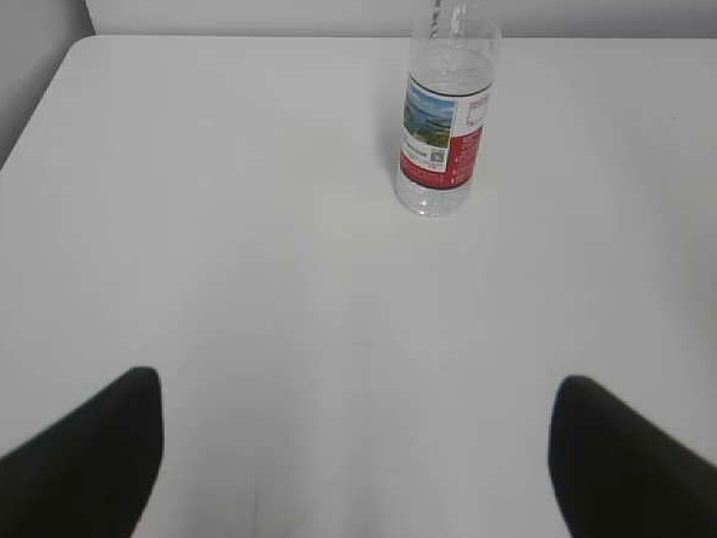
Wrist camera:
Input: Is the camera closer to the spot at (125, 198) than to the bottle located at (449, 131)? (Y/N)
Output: N.
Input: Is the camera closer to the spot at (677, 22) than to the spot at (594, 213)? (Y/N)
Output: N.
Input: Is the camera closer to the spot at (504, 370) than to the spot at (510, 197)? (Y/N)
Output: Y.
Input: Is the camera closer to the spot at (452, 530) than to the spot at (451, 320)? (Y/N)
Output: Y.
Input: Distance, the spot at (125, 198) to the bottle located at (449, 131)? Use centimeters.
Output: 27.9 centimeters
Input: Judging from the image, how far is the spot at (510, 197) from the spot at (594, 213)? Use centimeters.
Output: About 6.9 centimeters, straight-line.
